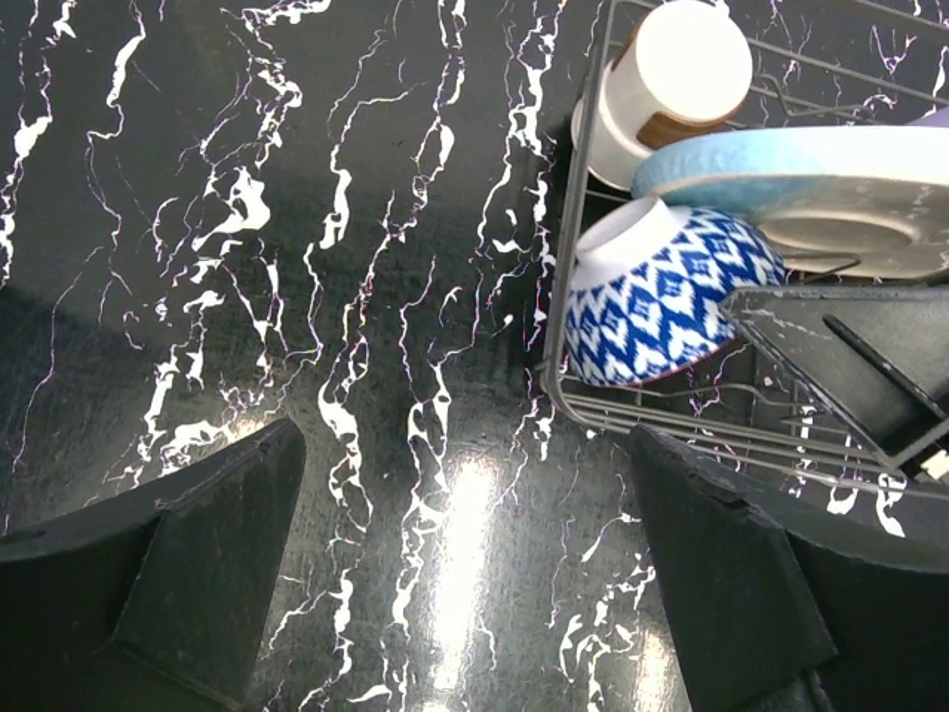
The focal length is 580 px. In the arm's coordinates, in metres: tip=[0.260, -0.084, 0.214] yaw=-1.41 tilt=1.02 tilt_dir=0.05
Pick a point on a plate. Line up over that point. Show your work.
Plate: pixel (832, 193)
Spot straight below the gripper: (407, 439)
Gap right in the image ≈ 0.156 m
Gap up in the image ≈ 0.100 m
Image right, in the arm's axes = (cos(yaw), sin(yaw)) = (cos(-1.41), sin(-1.41)) = (0.160, -0.987)
Image up, in the arm's axes = (-sin(yaw), cos(yaw)) = (0.987, 0.160)
Move = gap right × image right + gap up × image up = 0.156 × (0.160, -0.987) + 0.100 × (0.987, 0.160) = (0.124, -0.138) m
New position = tip + move = (0.260, -0.084) + (0.124, -0.138) = (0.384, -0.222) m
Distance to move = √(0.124² + (-0.138)²) = 0.186 m
Lined up before moving (within 0.02 m)? 0.186 ≥ 0.02, so no
